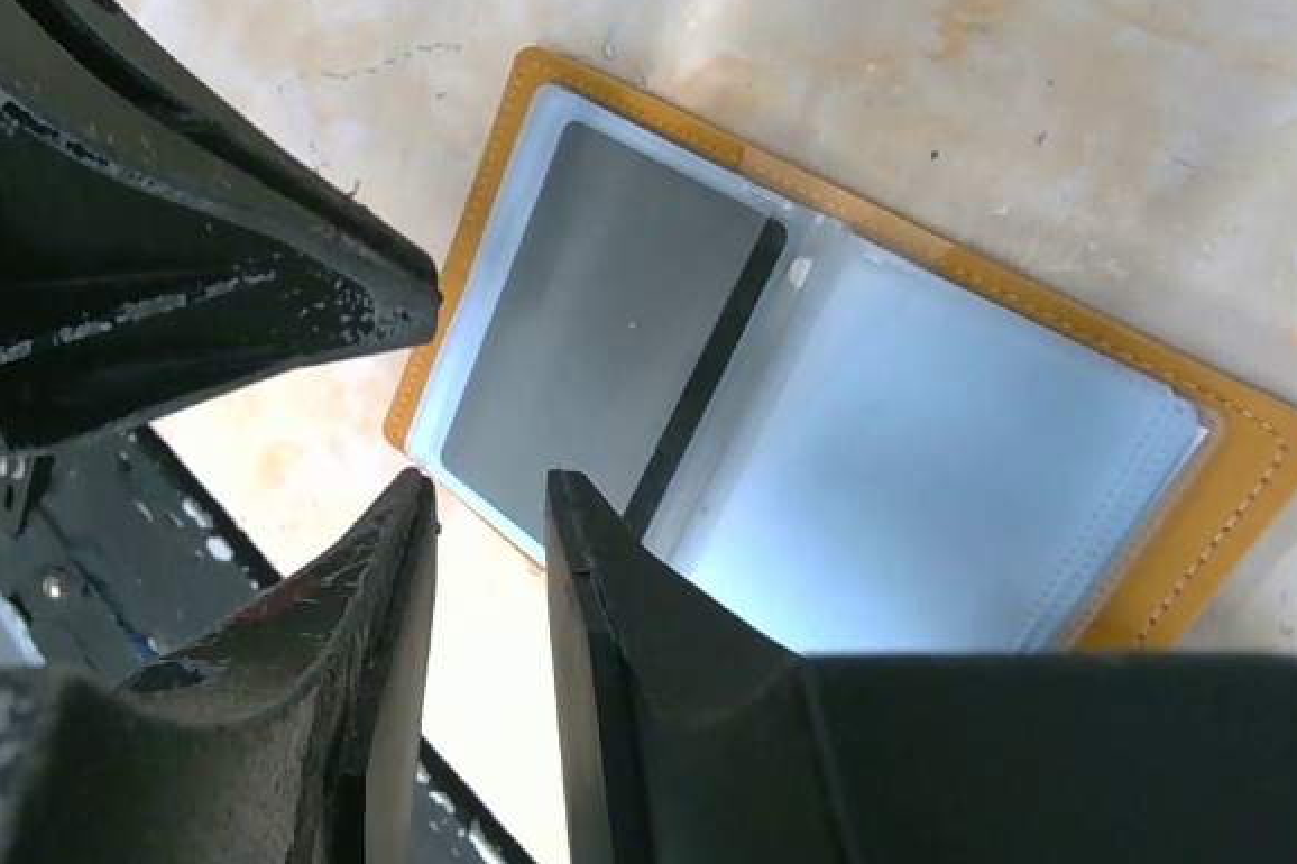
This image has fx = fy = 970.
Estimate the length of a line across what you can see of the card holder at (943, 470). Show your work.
True span ≈ 16.0 cm
Edge pixels: (450, 257), (1195, 614)
Apparent span = √((1195 - 450)² + (614 - 257)²) = 826 px
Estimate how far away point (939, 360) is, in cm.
16.0
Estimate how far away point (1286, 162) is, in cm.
13.7
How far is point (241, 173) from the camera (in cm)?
15.5
